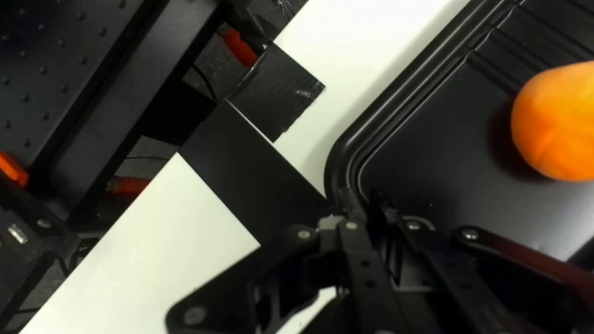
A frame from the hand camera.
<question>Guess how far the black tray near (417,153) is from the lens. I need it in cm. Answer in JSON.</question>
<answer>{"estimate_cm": 19.8}</answer>
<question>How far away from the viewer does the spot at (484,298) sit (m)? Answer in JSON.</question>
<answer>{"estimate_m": 0.082}</answer>
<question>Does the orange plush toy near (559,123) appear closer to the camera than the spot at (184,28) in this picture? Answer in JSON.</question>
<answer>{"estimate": true}</answer>
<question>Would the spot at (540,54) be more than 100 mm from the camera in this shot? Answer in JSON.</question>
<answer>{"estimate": true}</answer>
